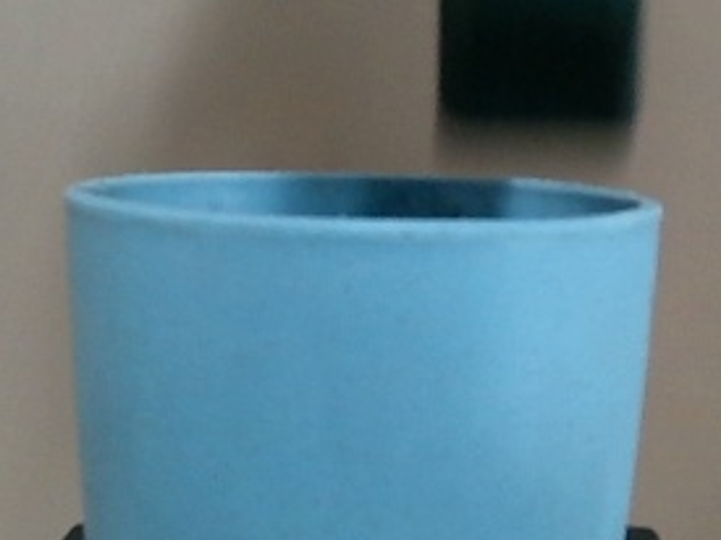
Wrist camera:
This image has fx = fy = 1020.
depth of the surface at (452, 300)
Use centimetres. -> 9.9 cm
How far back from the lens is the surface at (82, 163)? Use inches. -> 18.1 in
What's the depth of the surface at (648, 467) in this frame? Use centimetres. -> 52.0 cm
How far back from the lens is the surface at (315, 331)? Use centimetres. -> 10.0 cm
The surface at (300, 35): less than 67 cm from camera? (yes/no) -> Yes
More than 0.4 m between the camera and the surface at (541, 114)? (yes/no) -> No
